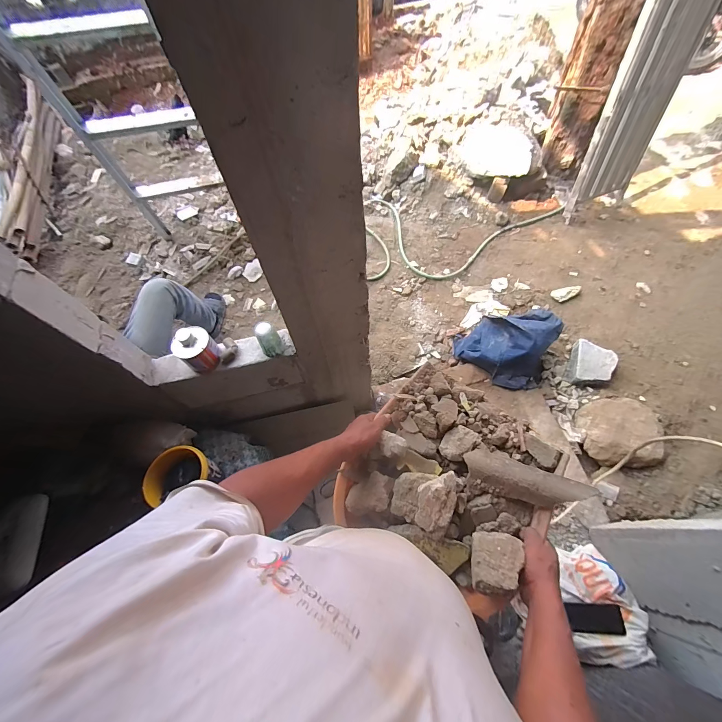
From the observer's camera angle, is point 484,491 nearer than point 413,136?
Yes

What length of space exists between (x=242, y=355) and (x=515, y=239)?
193.2 cm

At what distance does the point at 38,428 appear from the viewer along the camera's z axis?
0.91 meters

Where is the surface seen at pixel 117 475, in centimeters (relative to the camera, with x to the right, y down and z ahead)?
(-87.7, 41.2, 113.7)

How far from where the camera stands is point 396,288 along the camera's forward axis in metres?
1.93

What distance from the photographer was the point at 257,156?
0.45 metres

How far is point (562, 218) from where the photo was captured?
2073mm

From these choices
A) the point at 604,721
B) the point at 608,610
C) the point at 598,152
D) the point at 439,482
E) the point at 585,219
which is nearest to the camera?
the point at 439,482

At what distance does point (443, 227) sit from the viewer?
2144 mm

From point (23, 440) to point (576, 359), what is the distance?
2153 mm

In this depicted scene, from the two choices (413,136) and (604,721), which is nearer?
(604,721)

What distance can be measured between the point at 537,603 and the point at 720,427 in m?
1.73

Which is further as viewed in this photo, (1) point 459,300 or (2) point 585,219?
(2) point 585,219

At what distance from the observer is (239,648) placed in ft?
0.58

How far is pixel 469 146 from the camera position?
6.902 ft

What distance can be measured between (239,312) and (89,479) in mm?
1098

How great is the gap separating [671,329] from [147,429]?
2573 mm

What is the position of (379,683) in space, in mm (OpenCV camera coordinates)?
(11, 193, 189)

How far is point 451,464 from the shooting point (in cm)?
61.1

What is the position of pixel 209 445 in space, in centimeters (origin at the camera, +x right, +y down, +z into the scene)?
(-49.6, 27.6, 103.7)

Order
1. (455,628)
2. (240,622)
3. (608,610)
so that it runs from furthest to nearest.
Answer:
(608,610) > (455,628) > (240,622)

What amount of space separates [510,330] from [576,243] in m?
1.09

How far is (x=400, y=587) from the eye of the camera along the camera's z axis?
0.29m
